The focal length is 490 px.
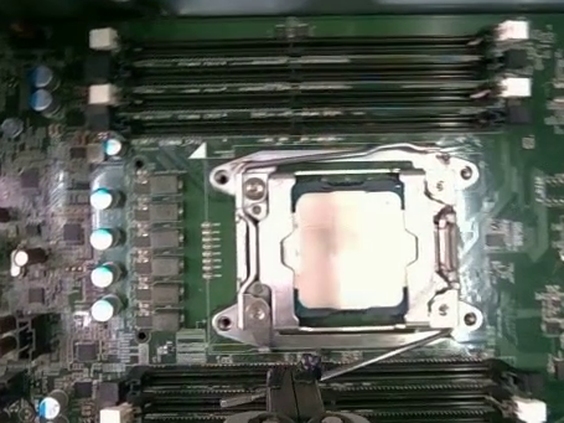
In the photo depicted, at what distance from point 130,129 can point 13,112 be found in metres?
0.05

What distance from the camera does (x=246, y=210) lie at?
188mm

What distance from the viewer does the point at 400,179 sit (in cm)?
18.7

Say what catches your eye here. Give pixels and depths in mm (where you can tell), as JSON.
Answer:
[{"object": "metal-framed socket", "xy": [249, 256], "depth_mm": 187}, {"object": "thin wire lever", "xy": [391, 349]}, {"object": "cpu", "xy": [350, 253], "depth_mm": 185}]

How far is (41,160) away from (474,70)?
17.2 centimetres

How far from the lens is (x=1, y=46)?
0.19m

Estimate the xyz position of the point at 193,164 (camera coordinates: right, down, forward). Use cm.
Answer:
(-3.4, -1.8, 19.0)

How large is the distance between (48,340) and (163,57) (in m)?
0.12

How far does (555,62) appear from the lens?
197 millimetres

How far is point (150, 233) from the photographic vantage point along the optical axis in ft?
0.60

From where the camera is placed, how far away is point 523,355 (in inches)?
7.72

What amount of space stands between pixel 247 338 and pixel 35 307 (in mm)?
84

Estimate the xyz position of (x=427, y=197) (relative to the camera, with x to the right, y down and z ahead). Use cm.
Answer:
(5.5, -0.5, 18.8)

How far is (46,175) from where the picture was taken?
188mm

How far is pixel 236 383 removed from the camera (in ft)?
0.62
